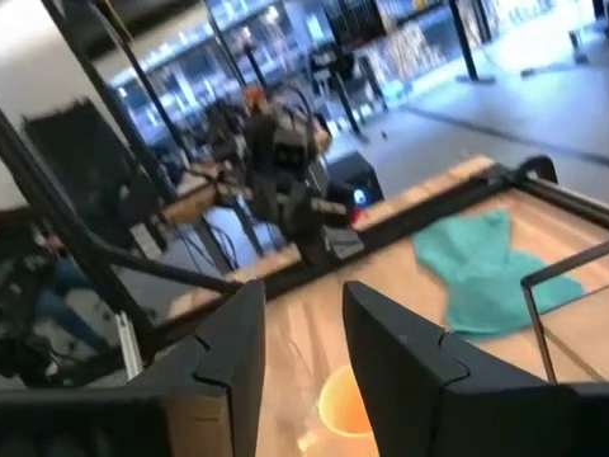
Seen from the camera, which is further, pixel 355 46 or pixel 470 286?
pixel 355 46

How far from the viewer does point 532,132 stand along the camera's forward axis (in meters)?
2.908

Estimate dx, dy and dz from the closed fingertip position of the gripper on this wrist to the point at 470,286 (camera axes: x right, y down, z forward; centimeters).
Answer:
(20.4, 5.4, 42.4)

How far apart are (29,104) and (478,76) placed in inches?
176.91

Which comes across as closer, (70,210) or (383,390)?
(383,390)

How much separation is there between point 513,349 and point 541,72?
418.5 centimetres

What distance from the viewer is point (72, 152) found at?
312.4 centimetres

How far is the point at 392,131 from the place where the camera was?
13.779 feet

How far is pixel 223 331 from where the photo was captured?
7.3cm

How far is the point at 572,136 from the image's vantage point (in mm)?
2627

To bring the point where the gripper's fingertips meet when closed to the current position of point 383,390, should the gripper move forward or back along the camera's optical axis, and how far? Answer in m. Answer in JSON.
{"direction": "back", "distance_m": 0.026}

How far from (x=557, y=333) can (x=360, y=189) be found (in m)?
1.968

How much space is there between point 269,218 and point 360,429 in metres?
0.269

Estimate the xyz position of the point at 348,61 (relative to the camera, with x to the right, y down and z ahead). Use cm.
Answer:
(44.6, -172.8, 432.8)

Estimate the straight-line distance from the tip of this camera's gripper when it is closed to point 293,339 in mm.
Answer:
552

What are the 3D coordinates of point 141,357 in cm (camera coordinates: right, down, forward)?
(-30.7, 24.2, 75.5)

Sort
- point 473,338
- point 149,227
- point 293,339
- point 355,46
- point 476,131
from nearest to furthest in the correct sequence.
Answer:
point 473,338, point 293,339, point 149,227, point 476,131, point 355,46

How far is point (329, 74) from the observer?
434.5 centimetres

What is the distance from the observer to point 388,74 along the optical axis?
4.456 metres

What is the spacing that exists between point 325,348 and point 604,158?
2.369 metres

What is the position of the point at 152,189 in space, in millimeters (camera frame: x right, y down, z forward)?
(-736, -187, 1957)

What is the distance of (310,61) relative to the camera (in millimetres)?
4259

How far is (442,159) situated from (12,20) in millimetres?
3823

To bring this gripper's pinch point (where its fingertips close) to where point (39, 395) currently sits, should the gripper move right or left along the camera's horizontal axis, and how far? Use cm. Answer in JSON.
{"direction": "left", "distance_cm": 2.5}

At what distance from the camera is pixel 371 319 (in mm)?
89

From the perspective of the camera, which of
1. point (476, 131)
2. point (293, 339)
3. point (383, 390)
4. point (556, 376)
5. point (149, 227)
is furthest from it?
point (476, 131)

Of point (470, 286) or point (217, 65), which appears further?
point (217, 65)
